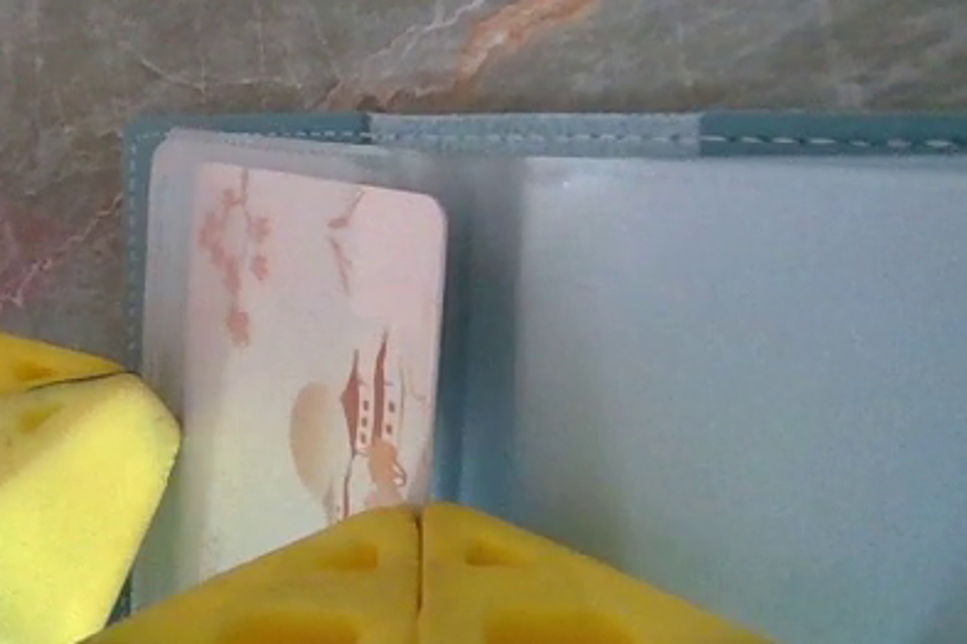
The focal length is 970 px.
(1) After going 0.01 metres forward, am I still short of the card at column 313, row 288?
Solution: yes
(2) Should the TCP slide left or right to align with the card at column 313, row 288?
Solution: left
